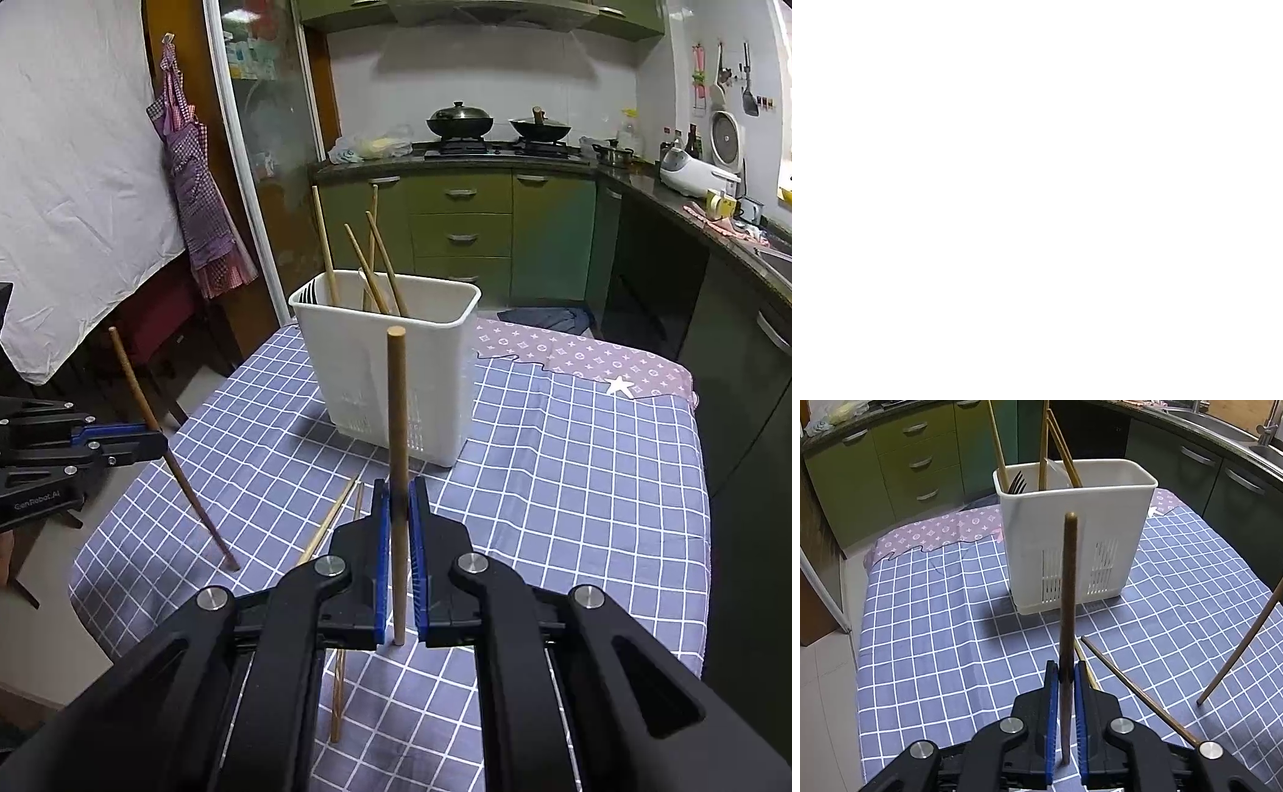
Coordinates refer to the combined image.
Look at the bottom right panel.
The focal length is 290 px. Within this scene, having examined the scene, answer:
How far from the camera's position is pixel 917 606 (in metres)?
0.346

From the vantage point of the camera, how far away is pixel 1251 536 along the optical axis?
0.701 metres

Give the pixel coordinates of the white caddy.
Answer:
(1081, 528)

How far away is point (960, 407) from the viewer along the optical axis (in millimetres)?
1307

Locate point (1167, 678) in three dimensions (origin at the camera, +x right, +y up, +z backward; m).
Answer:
(0.134, -0.089, -0.276)

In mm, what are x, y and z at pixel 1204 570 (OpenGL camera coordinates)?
(250, 42, -390)

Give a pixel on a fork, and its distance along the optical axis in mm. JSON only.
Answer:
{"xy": [1017, 482], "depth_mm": 220}

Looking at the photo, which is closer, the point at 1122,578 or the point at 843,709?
the point at 1122,578

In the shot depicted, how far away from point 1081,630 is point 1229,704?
0.632ft

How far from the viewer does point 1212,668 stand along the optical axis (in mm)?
279

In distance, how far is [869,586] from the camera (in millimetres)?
369

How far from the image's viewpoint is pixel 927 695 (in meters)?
0.267

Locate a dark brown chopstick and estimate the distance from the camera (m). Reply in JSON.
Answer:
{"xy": [1068, 594], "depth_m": 0.111}

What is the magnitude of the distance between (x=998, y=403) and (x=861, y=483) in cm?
91.1

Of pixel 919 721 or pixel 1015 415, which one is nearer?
pixel 919 721

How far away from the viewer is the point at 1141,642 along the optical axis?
0.308 metres

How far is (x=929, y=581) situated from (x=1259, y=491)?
0.858m

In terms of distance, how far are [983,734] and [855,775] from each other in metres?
1.157

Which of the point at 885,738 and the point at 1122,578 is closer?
the point at 885,738

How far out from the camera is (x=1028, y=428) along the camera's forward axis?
149.2cm
